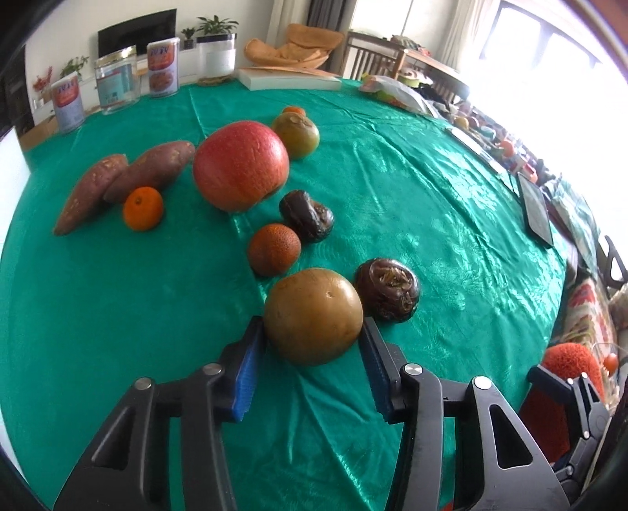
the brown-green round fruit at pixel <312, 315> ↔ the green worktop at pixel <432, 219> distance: 18.4 cm
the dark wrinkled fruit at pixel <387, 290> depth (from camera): 13.5 cm
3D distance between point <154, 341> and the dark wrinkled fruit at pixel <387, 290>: 13.9 cm
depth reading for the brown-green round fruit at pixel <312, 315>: 9.6 cm
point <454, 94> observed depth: 209.8 cm
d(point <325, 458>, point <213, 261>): 13.5 cm
